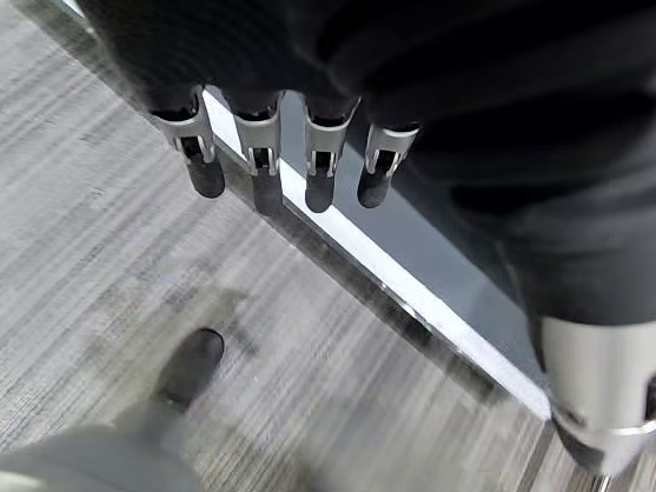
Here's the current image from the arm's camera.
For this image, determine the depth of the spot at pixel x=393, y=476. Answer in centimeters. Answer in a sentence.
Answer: The camera sees the spot at pixel x=393, y=476 at a depth of 57.0 centimetres.
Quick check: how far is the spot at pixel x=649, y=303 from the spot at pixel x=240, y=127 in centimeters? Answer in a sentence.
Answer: The distance separating the spot at pixel x=649, y=303 and the spot at pixel x=240, y=127 is roughly 12.9 centimetres.
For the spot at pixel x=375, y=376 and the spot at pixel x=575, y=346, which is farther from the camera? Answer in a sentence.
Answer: Of the two, the spot at pixel x=375, y=376 and the spot at pixel x=575, y=346, the farther is the spot at pixel x=375, y=376.
